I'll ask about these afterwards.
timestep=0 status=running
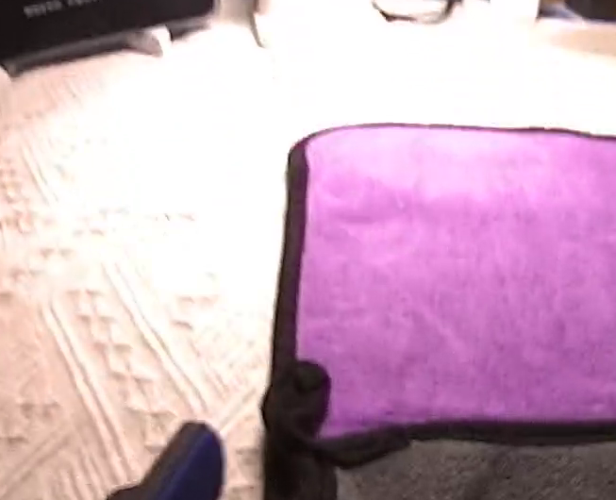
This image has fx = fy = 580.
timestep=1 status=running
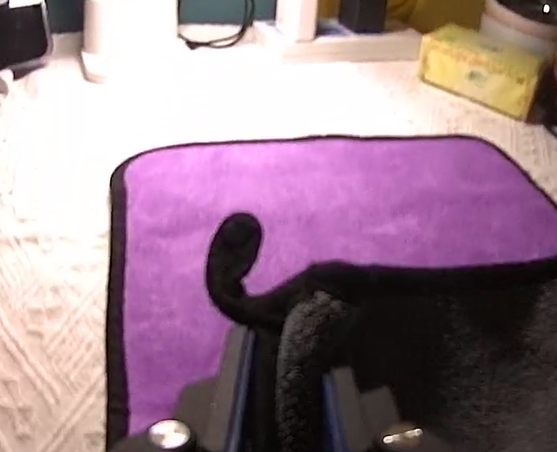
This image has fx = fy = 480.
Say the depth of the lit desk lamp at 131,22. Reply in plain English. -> The depth at the lit desk lamp at 131,22 is 0.409 metres.
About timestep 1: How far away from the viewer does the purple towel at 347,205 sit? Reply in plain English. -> The distance from the camera to the purple towel at 347,205 comes out to 0.289 metres.
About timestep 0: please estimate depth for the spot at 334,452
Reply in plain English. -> The spot at 334,452 appears at a camera distance of 0.158 metres.
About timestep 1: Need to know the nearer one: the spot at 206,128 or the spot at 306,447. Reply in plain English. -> Between the spot at 206,128 and the spot at 306,447, the one that comes first in depth is the spot at 306,447.
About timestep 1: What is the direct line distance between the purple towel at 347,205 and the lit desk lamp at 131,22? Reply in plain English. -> The purple towel at 347,205 and the lit desk lamp at 131,22 are 0.281 metres apart.
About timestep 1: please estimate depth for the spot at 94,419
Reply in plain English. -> Looking through the camera, the spot at 94,419 is about 0.173 metres away.
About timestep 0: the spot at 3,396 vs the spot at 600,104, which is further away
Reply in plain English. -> Of the spot at 3,396 and the spot at 600,104, the more remote from the camera is the spot at 600,104.
